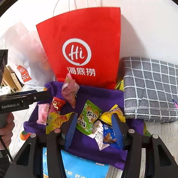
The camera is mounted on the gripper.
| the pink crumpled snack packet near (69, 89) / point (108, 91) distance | 12.1 cm. |
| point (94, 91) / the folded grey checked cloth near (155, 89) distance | 20.7 cm. |
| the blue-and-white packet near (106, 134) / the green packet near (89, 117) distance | 6.0 cm. |
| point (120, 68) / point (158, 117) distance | 22.0 cm. |
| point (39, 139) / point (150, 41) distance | 37.5 cm. |
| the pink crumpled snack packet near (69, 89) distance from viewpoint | 25.2 cm. |
